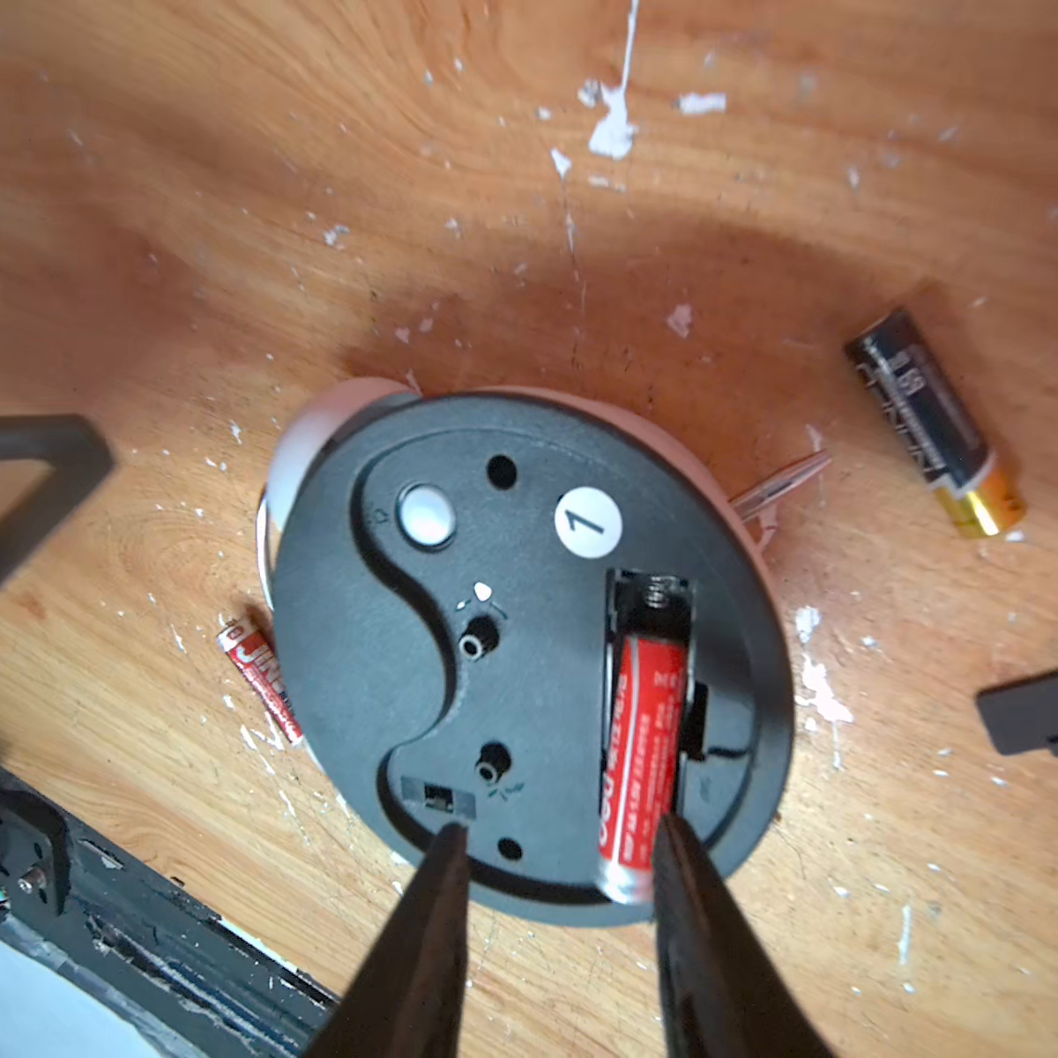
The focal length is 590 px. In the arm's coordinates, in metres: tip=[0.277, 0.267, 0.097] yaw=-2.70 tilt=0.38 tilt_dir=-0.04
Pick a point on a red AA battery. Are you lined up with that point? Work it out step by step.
Red AA battery: at (651, 685)
Spot straight below the gripper: (612, 754)
Offset right in the picture ≈ 0.006 m
Offset up in the picture ≈ 0.014 m
Picture right, in the arm's axes = (cos(yaw), sin(yaw)) = (cos(-2.70), sin(-2.70)) = (-0.904, -0.427)
Picture up, in the arm's axes = (-sin(yaw), cos(yaw)) = (0.427, -0.904)
Move = offset right × picture right + offset up × picture up = 0.006 × (-0.904, -0.427) + 0.014 × (0.427, -0.904) = (0.001, -0.015) m
New position = tip + move = (0.277, 0.267) + (0.001, -0.015) = (0.278, 0.252) m
Distance to move = √(0.001² + (-0.015)²) = 0.015 m
Lined up (within 0.02 m)? 0.015 < 0.02, so yes
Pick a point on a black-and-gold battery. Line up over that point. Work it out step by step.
Black-and-gold battery: at (893, 358)
Spot straight below the gripper: (612, 754)
Offset right in the picture ≈ 0.045 m
Offset up in the picture ≈ 0.070 m
Picture right, in the arm's axes = (cos(yaw), sin(yaw)) = (cos(-2.70), sin(-2.70)) = (-0.904, -0.427)
Picture up, in the arm's axes = (-sin(yaw), cos(yaw)) = (0.427, -0.904)
Move = offset right × picture right + offset up × picture up = 0.045 × (-0.904, -0.427) + 0.070 × (0.427, -0.904) = (-0.011, -0.082) m
New position = tip + move = (0.277, 0.267) + (-0.011, -0.082) = (0.266, 0.185) m
Distance to move = √((-0.011)² + (-0.082)²) = 0.083 m
Lined up before moving (within 0.02 m)? 0.083 ≥ 0.02, so no
